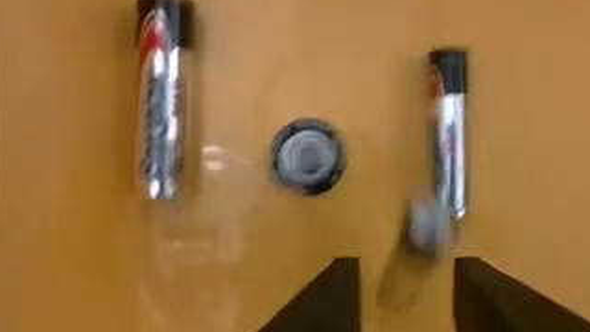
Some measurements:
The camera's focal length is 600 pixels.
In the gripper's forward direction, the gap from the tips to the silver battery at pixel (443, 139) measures 53mm.
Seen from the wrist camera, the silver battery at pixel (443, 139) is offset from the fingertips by 13mm right.
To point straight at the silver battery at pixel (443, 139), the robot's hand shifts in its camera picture up.
